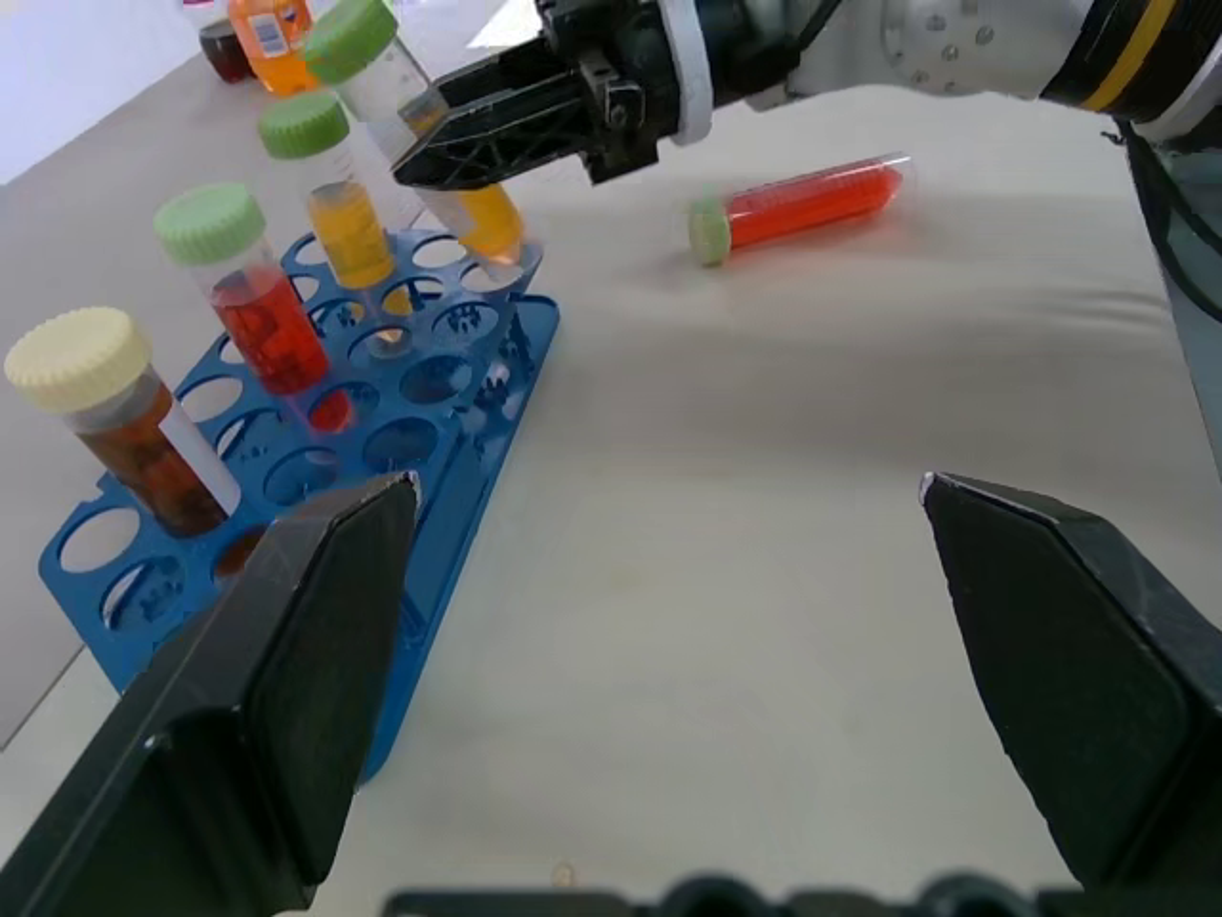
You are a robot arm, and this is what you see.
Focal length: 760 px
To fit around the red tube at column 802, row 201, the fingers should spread 2.8 centimetres.
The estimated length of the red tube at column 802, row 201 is 11.2 centimetres.
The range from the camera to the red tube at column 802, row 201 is 38.0 centimetres.
